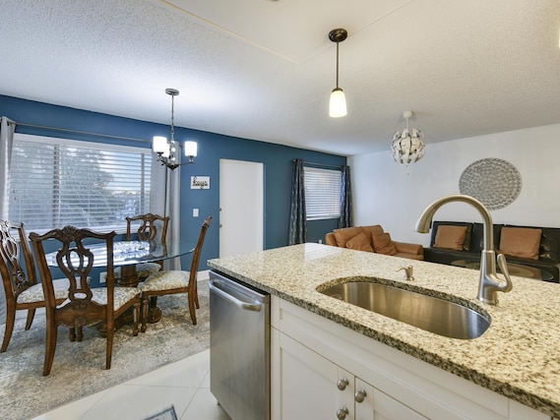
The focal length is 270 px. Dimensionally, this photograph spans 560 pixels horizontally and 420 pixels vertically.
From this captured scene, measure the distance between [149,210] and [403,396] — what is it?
360 cm

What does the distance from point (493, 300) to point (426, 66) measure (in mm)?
1908

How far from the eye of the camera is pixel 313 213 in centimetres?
577

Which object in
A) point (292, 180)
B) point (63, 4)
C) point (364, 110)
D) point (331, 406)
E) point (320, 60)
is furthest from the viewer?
point (292, 180)

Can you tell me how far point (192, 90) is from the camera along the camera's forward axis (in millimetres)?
2602

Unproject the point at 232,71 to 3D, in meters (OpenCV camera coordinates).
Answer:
(-0.38, -1.13, 2.19)

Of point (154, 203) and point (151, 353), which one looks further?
point (154, 203)

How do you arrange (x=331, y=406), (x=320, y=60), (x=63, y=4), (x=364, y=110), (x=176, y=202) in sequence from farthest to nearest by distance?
1. (x=176, y=202)
2. (x=364, y=110)
3. (x=320, y=60)
4. (x=63, y=4)
5. (x=331, y=406)

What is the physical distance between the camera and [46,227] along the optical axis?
303 centimetres

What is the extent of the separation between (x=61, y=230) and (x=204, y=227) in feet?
3.40

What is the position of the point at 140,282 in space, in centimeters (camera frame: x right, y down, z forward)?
(-142, 75, 279)

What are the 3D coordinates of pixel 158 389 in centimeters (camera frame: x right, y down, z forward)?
(-79, 118, 179)

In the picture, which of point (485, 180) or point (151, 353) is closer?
point (151, 353)

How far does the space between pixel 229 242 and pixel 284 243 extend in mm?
1139

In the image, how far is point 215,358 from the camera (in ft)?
5.12

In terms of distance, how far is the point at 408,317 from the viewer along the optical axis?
1204 mm

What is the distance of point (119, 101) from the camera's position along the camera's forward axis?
9.50 feet

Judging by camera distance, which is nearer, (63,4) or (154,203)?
(63,4)

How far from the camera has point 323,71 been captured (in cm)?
217

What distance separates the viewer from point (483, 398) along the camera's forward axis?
58cm

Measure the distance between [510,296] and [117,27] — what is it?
8.17ft

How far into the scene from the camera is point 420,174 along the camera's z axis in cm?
504

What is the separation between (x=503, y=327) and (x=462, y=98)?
2762 mm
